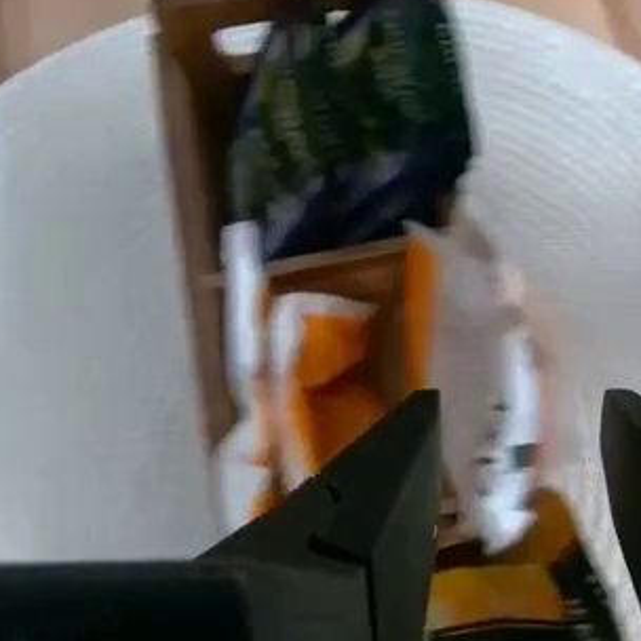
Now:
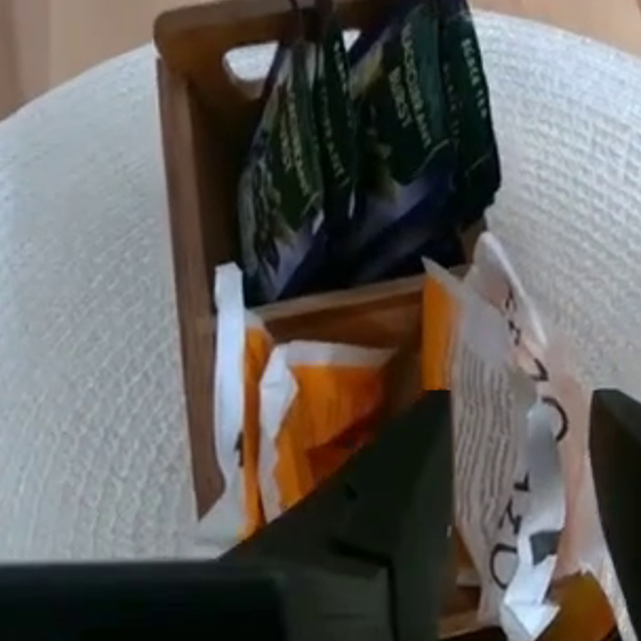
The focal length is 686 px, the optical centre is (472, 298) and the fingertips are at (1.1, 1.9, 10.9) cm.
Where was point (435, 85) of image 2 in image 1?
[416, 64]
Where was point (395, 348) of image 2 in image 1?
[380, 303]
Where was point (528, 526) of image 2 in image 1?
[505, 440]
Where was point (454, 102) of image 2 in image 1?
[430, 79]
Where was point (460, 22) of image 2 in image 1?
[438, 5]
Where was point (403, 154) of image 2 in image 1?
[388, 127]
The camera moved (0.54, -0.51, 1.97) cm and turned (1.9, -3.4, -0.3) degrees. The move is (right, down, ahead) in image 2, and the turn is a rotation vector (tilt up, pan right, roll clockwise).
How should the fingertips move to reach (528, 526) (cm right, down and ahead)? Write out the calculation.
In image 1: (505, 440)
Lens distortion: small
Corrected for the turn = (505, 440) rotated by (-1.9, 3.4, 0.3) degrees = (546, 465)
Shift in y = 465 - 526 = -61 px
Pixels from centre = 465 - 298 = 167 px
Depth = (focal length * move down - pixels from centre * move ahead) / shift = (686 * (-0.51) - 167 * 1.97) / (-61) = (-349.86 - 328.99) / (-61) = -678.85 / (-61) = 11.1 cm
Right of the camera = (x - centre x) * depth / focal length = (528 - 472) * 11.1 / 686 = 0.9 cm
Down from the camera = (y - centre y) * depth / focal length = (526 - 298) * 11.1 / 686 = 3.7 cm
Offset = (right, down, depth) - fingertips = (0.9, 3.7, 11.1) - (1.1, 1.9, 10.9) = (-0.2, 1.8, 0.2) cm
Would closing now pinch that exact spot? maybe
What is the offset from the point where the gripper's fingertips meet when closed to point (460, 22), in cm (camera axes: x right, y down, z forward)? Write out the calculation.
In image 1: (438, 5)
Lens distortion: small
Corrected for the turn = (438, 5) rotated by (-1.9, 3.4, 0.3) degrees = (480, 32)
Shift in x = 480 - 460 = 20 px
Pixels from centre = 480 - 472 = 8 px
Depth = (focal length * move right - pixels from centre * move ahead) / shift = (686 * 0.54 - 8 * 1.97) / 20 = (370.44 - 15.76) / 20 = 354.68 / 20 = 17.7 cm
Right of the camera = (x - centre x) * depth / focal length = (460 - 472) * 17.7 / 686 = -0.3 cm
Down from the camera = (y - centre y) * depth / focal length = (22 - 298) * 17.7 / 686 = -7.1 cm
Offset = (right, down, depth) - fingertips = (-0.3, -7.1, 17.7) - (1.1, 1.9, 10.9) = (-1.4, -9.0, 6.8) cm
Would closing now pinch that exact spot? no
